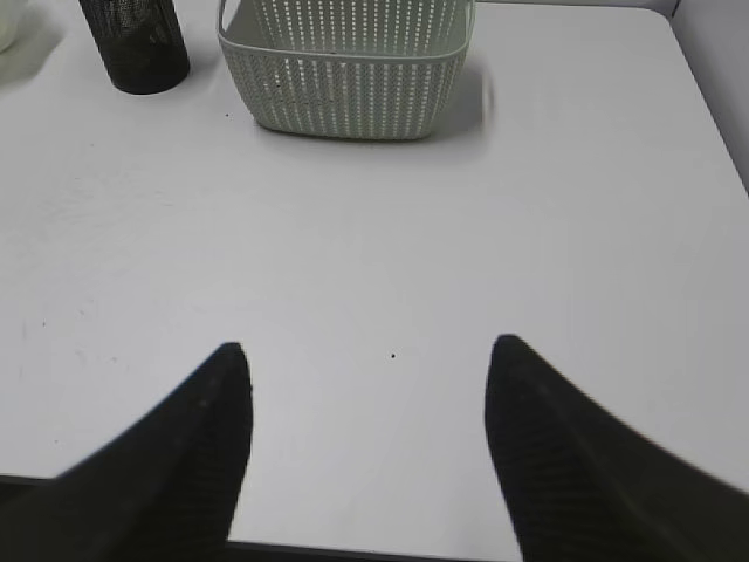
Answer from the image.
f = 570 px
I can touch the basket @ 344,69 with my fingertips by moving 0.014 m left, 0.023 m up and 0.363 m forward.
